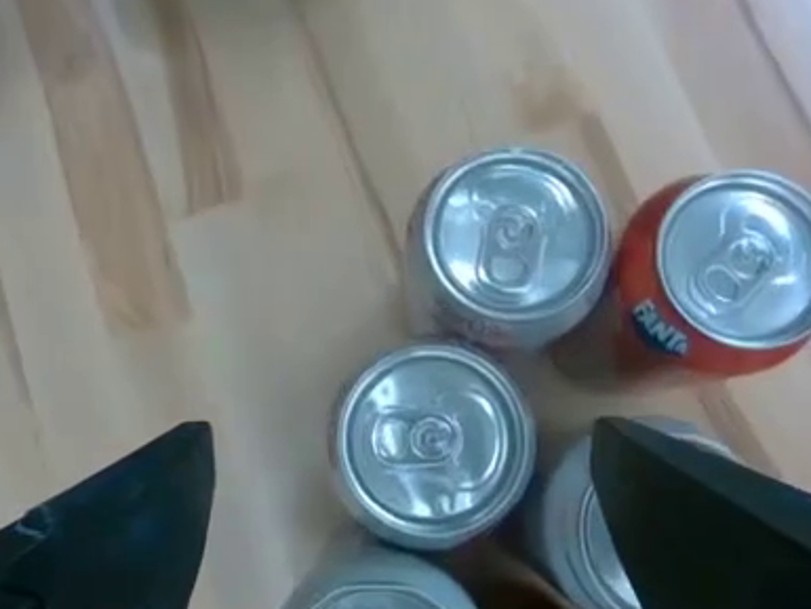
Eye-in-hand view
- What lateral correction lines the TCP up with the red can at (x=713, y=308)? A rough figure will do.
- It's 4 inches to the right.
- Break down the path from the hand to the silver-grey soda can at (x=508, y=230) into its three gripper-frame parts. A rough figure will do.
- Go 1 inch to the right, 1 inch up and 4 inches forward.
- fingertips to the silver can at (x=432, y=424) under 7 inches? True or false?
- True
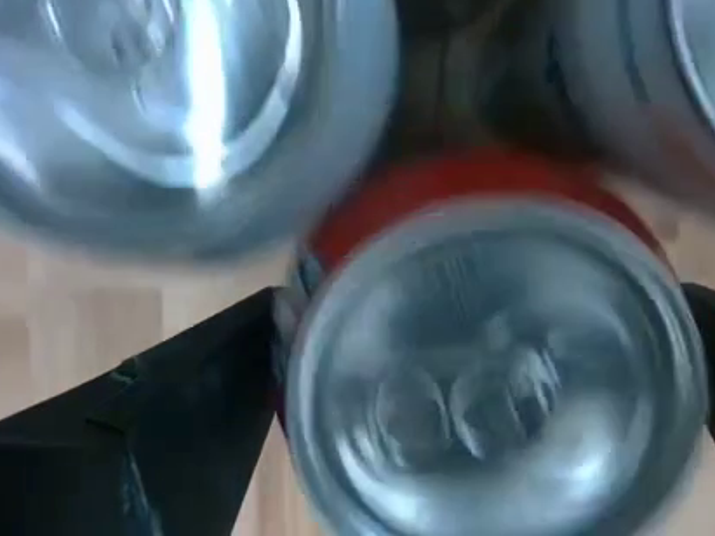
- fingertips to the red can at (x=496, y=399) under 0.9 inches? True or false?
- False
